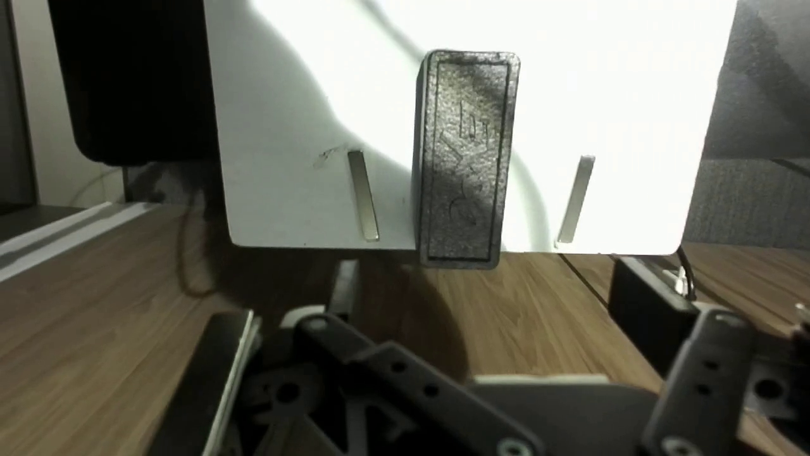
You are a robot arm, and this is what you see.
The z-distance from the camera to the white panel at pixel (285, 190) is 307 mm.
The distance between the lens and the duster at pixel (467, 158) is 273 mm.
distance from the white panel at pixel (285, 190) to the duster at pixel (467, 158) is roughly 122 mm
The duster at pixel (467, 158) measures 56 mm across.
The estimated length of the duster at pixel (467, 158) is 127 mm.
